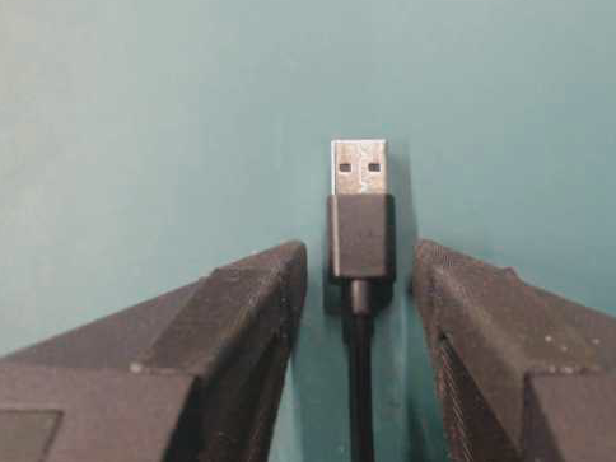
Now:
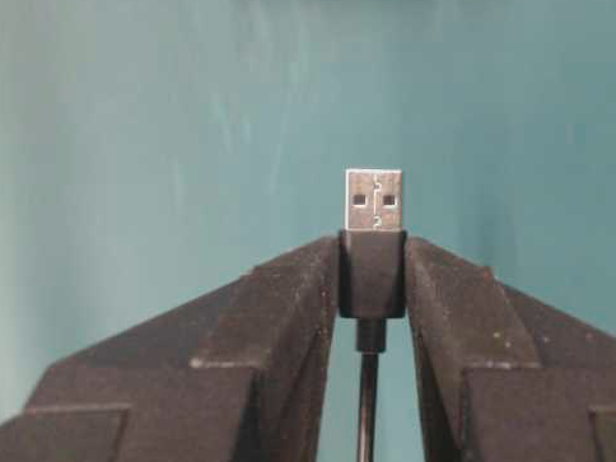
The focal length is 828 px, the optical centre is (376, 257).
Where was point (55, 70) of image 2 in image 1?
out of view
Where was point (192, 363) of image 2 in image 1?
on the gripper
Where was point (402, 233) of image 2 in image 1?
moved
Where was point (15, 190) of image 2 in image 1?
out of view
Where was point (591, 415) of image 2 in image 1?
on the gripper
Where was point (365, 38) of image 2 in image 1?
out of view
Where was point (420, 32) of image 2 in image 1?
out of view
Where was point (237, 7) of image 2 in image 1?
out of view
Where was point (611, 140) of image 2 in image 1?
out of view
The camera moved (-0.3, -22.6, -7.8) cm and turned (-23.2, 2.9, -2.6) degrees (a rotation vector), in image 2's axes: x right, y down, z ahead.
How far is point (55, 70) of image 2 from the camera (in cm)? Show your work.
Same point in image 1: out of view, so can't triangulate
Estimated depth: about 17.5 cm
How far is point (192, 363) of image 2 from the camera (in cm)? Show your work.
Same point in image 1: it moves with the camera, so can't triangulate
Estimated depth: about 8.3 cm
